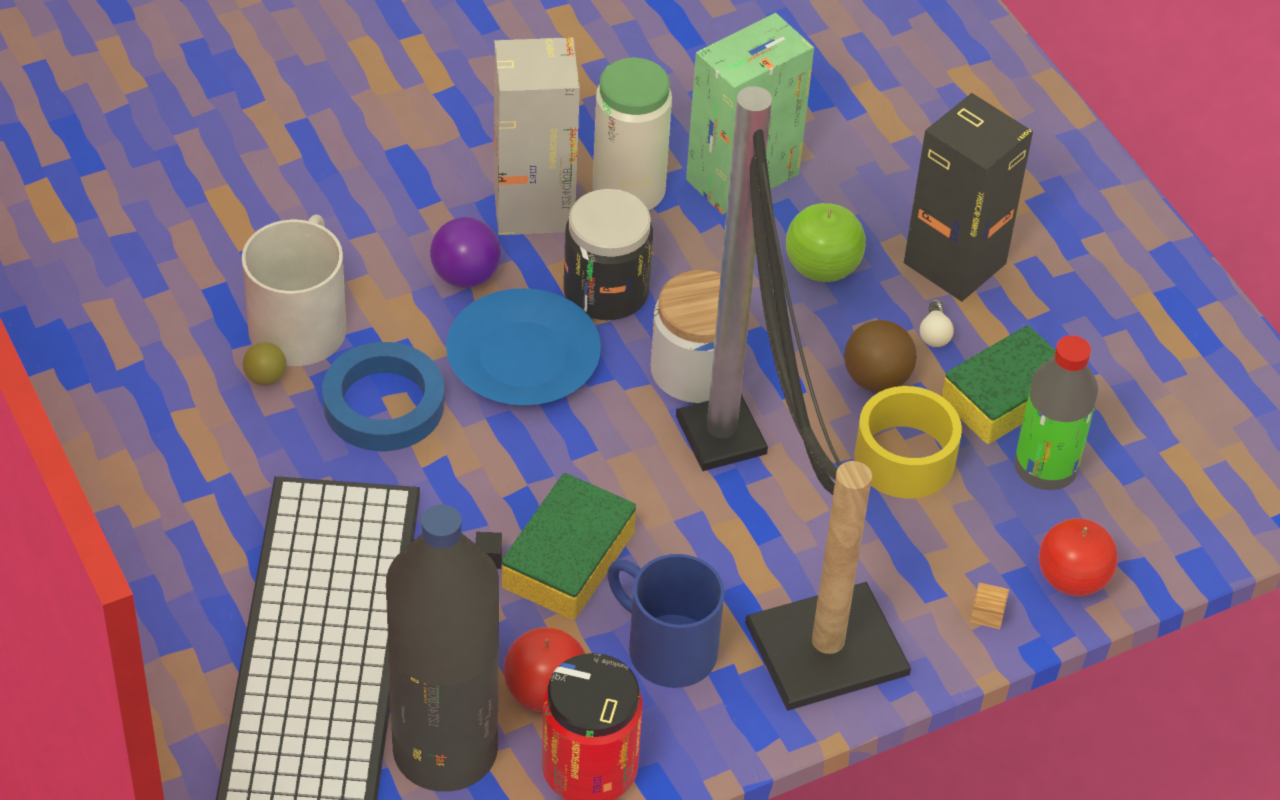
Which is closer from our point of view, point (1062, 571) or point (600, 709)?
point (600, 709)

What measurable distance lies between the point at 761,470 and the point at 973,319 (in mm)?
280

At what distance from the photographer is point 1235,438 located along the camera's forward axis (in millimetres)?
2713

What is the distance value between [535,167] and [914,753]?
36.09 inches

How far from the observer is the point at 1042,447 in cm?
262.3

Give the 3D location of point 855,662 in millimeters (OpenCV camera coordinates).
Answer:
(184, 224, 2516)

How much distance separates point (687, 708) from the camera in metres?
2.497

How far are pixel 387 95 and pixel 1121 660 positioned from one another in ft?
3.637

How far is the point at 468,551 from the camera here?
7.378 feet

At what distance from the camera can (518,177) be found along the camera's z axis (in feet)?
9.116

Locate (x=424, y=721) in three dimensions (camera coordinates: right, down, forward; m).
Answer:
(-0.172, 0.257, 2.358)

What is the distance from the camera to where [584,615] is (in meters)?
2.554

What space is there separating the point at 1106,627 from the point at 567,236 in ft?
1.997

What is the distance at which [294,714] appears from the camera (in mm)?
2456

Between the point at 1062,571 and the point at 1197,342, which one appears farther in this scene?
the point at 1197,342

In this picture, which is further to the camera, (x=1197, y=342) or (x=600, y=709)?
(x=1197, y=342)

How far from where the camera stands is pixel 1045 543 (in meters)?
2.568
